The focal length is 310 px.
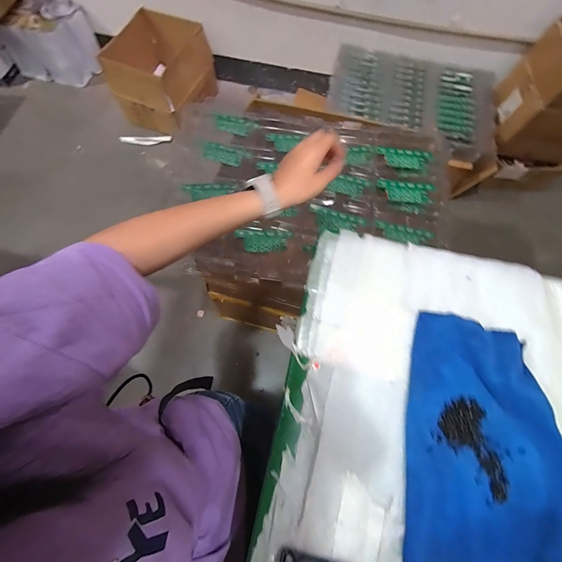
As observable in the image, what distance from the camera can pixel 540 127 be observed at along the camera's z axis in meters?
1.159

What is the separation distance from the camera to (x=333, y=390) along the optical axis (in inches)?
13.15

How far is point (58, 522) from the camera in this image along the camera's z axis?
16.9 centimetres

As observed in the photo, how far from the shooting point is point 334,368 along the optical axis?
0.343 m

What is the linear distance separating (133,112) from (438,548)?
5.578 ft

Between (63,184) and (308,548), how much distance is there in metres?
1.645

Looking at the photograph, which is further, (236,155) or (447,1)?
(447,1)

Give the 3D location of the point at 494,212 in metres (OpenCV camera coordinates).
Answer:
(0.969, -0.309, 1.399)

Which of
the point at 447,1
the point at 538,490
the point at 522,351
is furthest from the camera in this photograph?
the point at 447,1

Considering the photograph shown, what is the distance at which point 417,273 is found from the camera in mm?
378

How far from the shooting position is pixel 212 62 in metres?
1.471

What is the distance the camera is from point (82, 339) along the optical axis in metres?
0.220

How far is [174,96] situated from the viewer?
1.285 meters

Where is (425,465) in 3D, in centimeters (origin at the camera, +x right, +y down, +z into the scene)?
(14.5, 18.4, 30.8)

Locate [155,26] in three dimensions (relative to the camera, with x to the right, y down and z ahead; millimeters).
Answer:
(-552, -1118, 1357)

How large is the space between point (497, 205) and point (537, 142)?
10.94 inches

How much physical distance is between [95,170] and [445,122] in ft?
5.060

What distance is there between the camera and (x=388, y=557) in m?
0.282

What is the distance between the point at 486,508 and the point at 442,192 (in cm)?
64.4

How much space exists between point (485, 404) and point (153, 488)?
331 mm

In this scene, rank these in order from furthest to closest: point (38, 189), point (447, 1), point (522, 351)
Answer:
point (38, 189) > point (447, 1) > point (522, 351)

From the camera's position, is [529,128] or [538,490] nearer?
[538,490]

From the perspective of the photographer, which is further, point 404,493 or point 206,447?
point 206,447
